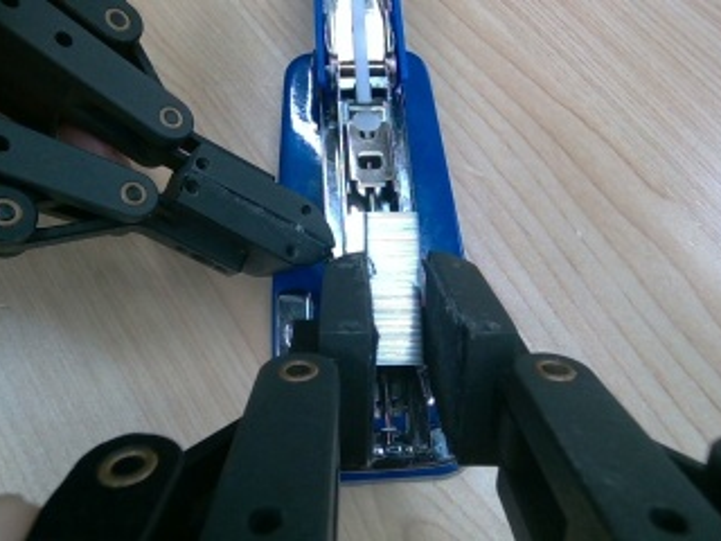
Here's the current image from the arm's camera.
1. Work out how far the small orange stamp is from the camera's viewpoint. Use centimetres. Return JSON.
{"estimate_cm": null}
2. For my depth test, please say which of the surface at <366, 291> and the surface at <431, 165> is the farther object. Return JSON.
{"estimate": "surface at <431, 165>"}
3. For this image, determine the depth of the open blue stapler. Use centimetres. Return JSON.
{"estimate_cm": 13.0}
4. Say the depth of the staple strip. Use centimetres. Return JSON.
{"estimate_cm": 9.5}
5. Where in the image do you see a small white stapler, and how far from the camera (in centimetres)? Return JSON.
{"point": null, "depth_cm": null}
